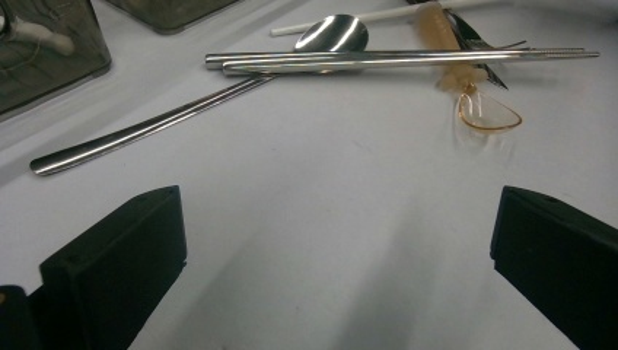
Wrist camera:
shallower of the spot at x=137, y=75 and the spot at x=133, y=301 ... the spot at x=133, y=301
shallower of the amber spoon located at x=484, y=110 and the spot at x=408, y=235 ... the spot at x=408, y=235
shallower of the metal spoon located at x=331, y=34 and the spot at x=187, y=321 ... the spot at x=187, y=321
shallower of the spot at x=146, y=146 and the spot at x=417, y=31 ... the spot at x=146, y=146
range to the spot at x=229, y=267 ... 117 mm
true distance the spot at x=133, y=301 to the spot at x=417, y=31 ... 248 mm
